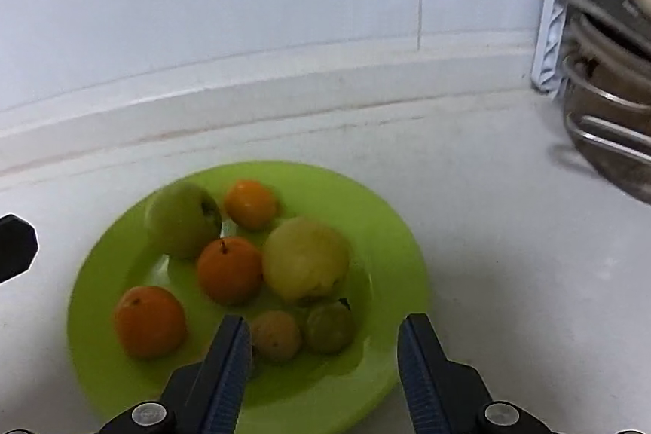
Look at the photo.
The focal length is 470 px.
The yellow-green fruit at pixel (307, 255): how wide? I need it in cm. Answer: about 4.7 cm
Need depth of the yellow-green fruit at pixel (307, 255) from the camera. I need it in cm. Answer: about 24.6 cm
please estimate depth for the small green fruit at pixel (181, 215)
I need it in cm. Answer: about 27.8 cm
